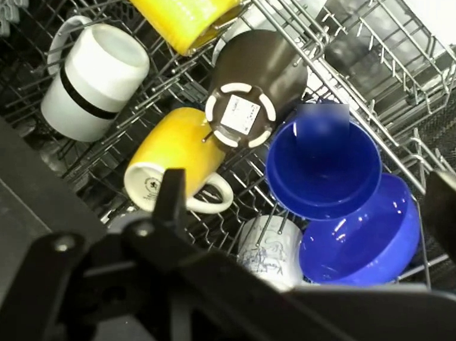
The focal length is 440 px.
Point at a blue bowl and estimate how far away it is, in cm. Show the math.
Location: (357, 247)
Endpoints: (310, 279), (416, 208)
Size in pixels = √((416 - 310)² + (279 - 208)²) = 128 px
Physical size ≈ 12.4 cm
Depth = focal length × physical size / size in pixels = 440 × 12.4 / 128 = 42.6 cm
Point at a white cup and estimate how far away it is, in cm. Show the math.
Location: (100, 76)
Endpoints: (50, 126), (119, 29)
Size in pixels = √((119 - 50)² + (126 - 29)²) = 119 px
Physical size ≈ 13.2 cm
Depth = focal length × physical size / size in pixels = 440 × 13.2 / 119 = 48.8 cm
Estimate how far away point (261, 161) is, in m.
0.517
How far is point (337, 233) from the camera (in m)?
0.457
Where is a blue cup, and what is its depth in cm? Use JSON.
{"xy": [322, 160], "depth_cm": 46.2}
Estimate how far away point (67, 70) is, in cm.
46.2
